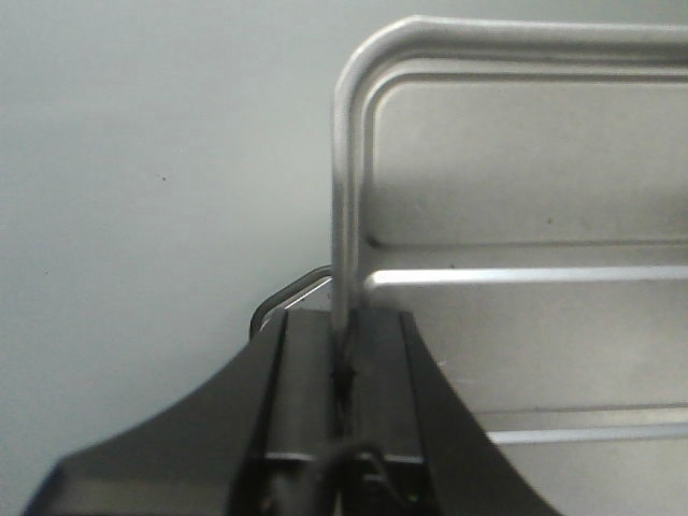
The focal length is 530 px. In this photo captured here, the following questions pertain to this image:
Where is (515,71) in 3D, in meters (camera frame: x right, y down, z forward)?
(0.041, -0.036, 0.117)

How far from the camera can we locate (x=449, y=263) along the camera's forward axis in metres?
0.125

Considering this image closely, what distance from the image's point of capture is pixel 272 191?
36.57 inches

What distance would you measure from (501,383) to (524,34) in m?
0.083

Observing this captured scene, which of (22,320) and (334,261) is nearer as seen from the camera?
(334,261)

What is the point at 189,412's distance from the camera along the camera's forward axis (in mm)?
76

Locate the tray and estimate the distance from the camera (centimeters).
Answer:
[516, 203], 12.5 centimeters

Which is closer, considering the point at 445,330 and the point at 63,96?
the point at 445,330

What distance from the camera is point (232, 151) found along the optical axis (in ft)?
2.880

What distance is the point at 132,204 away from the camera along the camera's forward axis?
3.009 feet

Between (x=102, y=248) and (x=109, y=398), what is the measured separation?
27.6 centimetres

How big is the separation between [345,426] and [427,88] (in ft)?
0.236

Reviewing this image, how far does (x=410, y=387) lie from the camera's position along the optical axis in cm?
8.7

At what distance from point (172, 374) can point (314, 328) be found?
94.2cm

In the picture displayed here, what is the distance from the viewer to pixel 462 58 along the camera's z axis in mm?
114

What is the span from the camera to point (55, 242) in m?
0.938

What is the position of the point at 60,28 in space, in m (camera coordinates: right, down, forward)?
(-0.457, -0.347, 0.905)
